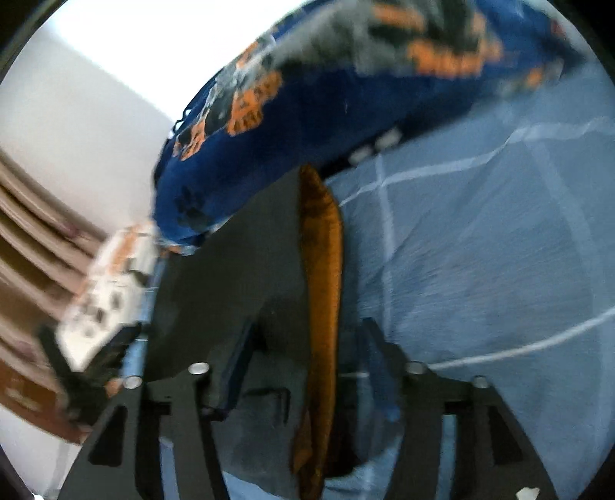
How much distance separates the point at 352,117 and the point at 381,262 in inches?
4.32

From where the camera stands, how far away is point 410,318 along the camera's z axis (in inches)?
4.18

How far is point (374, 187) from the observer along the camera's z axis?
0.542 ft

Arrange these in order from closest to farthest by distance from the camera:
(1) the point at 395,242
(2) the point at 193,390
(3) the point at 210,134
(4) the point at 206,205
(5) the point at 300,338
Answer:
(2) the point at 193,390 < (5) the point at 300,338 < (1) the point at 395,242 < (3) the point at 210,134 < (4) the point at 206,205

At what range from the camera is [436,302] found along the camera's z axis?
101 millimetres

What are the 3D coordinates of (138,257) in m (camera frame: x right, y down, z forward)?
(-0.408, -0.009, 0.465)

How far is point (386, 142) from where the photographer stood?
164 millimetres

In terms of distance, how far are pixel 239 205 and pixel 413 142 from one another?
0.18 metres

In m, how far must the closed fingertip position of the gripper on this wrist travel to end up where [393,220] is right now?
0.08

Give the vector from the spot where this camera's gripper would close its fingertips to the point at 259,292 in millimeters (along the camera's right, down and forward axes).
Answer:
(-29, -18, 5)

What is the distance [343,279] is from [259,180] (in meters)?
0.13

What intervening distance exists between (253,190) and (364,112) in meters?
0.13

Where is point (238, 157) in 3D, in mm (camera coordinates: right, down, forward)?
(-65, -99, 204)

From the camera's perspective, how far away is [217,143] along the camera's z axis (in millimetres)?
209

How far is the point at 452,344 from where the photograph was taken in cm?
8.6

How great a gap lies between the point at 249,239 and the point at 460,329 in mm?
132

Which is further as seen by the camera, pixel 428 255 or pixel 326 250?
pixel 326 250

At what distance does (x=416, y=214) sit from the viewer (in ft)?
0.43

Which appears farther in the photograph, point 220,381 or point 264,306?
point 264,306

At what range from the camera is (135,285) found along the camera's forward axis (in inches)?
17.47

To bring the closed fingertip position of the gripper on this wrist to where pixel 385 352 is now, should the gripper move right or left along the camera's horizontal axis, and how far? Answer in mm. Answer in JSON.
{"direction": "right", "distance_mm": 29}

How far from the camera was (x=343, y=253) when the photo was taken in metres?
0.15

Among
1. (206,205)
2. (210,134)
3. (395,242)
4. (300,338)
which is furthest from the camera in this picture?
(206,205)

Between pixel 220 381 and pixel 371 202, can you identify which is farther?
pixel 371 202

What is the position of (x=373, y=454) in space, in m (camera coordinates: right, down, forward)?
(0.031, 0.091, 0.080)

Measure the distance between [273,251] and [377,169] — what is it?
0.356ft

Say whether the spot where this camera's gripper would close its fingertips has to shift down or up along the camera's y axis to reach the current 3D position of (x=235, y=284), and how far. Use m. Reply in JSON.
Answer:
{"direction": "up", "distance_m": 0.021}
